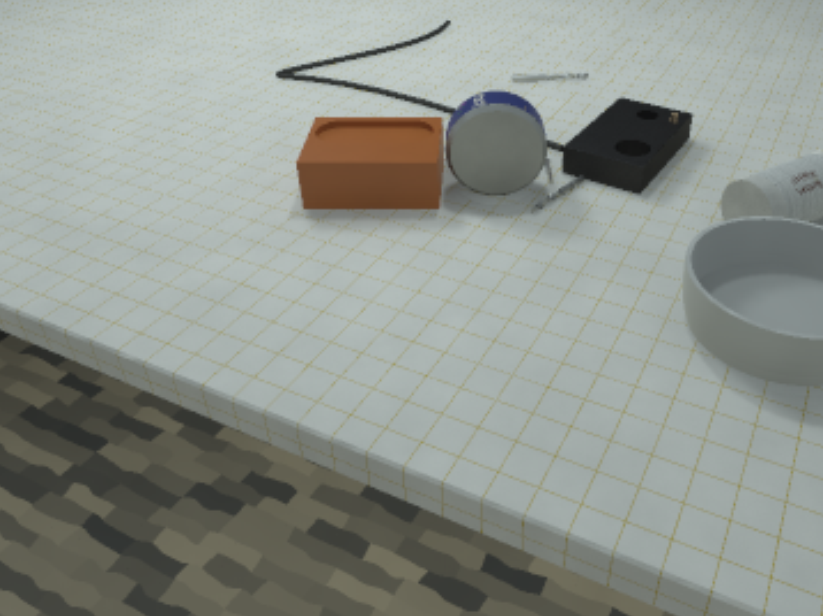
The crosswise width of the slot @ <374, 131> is 4.3 cm.
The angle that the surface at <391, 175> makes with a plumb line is 0°.
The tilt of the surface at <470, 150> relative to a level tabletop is 90°.
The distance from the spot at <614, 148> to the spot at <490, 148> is 11.9 cm.
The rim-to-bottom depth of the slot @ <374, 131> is 0.7 cm.
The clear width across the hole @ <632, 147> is 3.2 cm.
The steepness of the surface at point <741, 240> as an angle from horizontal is 85°.
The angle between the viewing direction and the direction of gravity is 51°.
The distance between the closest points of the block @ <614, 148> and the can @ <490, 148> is 2.4 cm.
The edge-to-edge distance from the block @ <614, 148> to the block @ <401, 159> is 10.7 cm.
